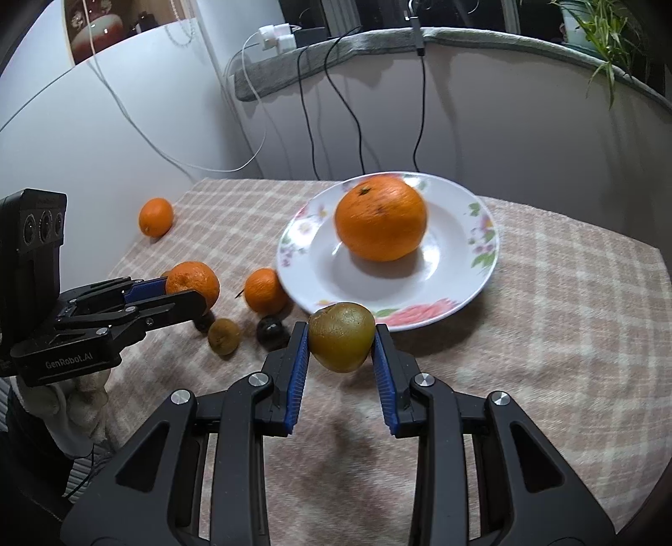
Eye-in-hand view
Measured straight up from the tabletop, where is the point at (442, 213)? 0.7 inches
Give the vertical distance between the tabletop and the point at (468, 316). 0.0 inches
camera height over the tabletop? 6.4 inches
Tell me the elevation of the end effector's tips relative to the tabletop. 1.8 inches
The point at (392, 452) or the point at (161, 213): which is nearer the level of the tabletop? the point at (392, 452)
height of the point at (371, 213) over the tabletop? 2.2 inches
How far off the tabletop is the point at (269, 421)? 3.6 inches
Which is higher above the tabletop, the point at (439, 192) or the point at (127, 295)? the point at (127, 295)
